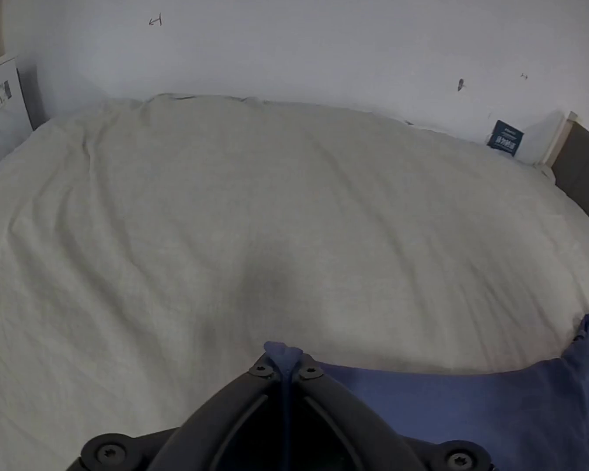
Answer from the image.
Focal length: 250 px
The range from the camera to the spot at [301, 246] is 0.258 m.
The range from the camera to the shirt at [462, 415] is 0.144 m.
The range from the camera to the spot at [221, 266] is 0.226 m.
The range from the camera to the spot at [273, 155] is 0.387 m.
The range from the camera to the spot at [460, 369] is 0.177 m.
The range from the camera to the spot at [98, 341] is 0.153 m.
